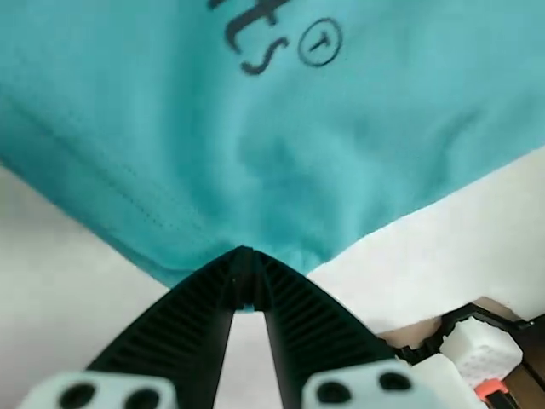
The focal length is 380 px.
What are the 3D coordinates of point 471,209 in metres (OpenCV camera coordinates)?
(0.084, 0.002, 0.164)

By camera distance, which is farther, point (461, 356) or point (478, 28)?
point (461, 356)

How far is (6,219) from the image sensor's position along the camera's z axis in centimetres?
12.2

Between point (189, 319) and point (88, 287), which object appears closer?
point (189, 319)

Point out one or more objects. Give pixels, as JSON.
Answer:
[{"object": "teal shirt", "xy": [298, 153]}]

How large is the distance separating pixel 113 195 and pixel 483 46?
0.414 ft

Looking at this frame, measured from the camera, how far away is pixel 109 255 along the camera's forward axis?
0.457 feet

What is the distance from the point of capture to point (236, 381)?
209 mm

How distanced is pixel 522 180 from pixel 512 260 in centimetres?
5.3

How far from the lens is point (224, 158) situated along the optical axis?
0.402 feet

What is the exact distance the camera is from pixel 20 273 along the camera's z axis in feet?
0.446

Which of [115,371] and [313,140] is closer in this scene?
[115,371]

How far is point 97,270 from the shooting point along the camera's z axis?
0.466 feet

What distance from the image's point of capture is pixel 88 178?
11.7cm

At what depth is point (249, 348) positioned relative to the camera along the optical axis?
192 millimetres

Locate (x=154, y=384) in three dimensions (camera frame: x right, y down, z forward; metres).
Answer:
(-0.022, 0.034, 0.073)

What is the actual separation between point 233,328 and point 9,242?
97mm
